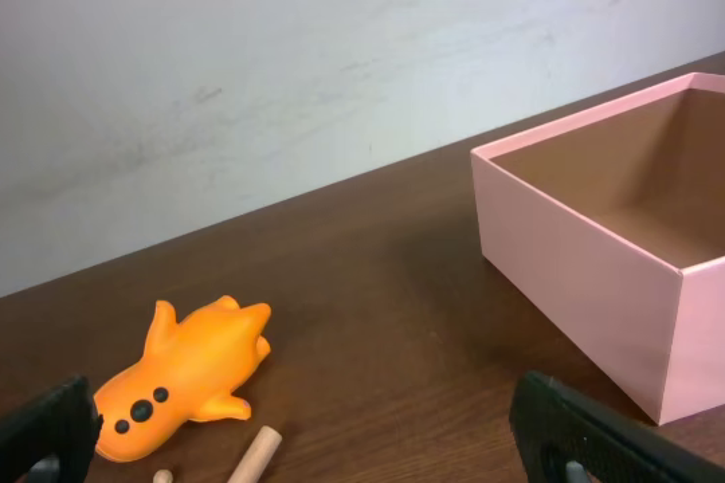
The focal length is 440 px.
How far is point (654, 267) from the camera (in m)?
0.199
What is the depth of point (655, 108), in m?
0.345
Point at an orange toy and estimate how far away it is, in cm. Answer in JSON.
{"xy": [204, 353], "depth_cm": 31.0}
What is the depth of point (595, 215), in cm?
38.9
